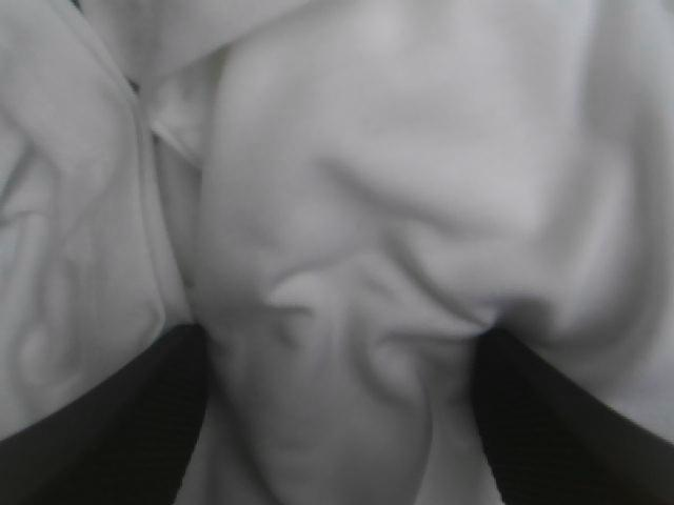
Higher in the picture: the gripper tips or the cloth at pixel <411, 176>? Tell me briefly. The cloth at pixel <411, 176> is higher in the picture.
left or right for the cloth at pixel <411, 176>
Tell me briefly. From what I can see, right.
